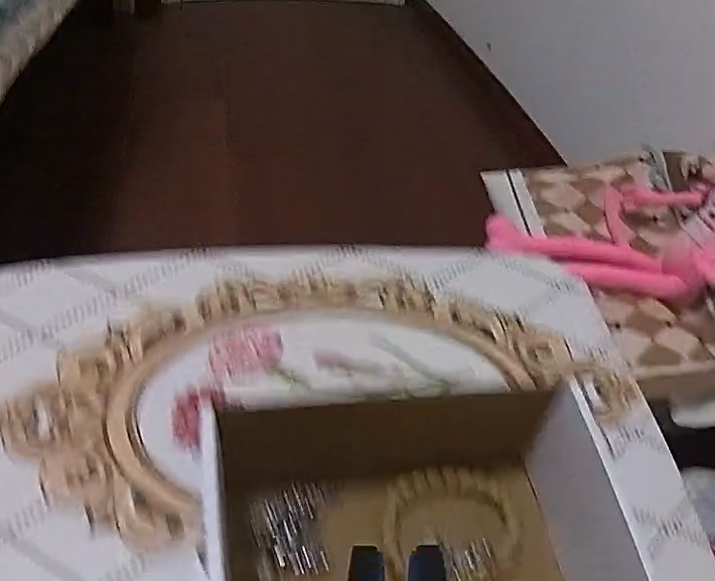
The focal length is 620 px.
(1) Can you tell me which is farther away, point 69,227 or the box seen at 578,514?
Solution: point 69,227
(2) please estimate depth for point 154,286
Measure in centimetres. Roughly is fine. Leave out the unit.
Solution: 40
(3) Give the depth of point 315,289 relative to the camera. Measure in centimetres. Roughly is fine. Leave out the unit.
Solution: 42
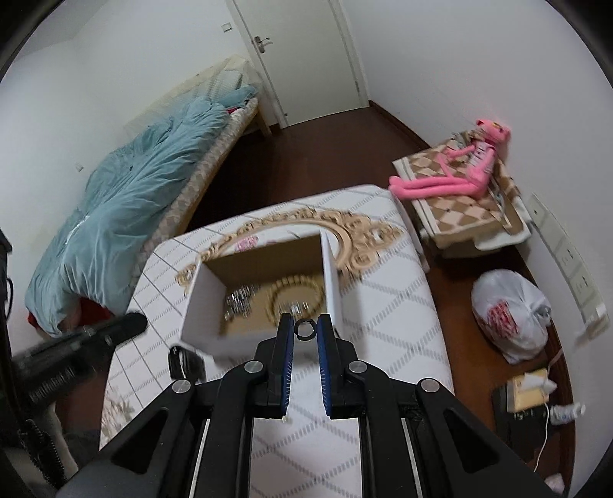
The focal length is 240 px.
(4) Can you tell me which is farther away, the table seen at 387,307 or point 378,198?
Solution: point 378,198
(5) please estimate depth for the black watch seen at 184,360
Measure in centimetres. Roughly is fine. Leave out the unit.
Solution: 26
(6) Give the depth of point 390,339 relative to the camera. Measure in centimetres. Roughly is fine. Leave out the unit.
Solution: 24
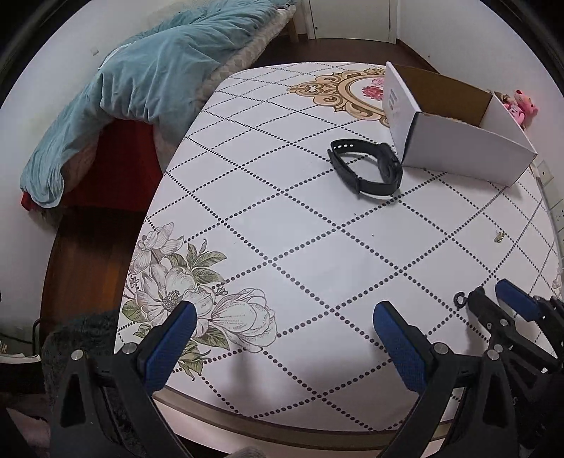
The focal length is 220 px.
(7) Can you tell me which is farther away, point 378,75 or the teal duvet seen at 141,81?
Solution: point 378,75
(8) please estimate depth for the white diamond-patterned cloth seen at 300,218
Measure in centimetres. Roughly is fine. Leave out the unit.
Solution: 19
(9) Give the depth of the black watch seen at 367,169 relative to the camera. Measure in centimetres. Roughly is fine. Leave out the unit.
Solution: 20
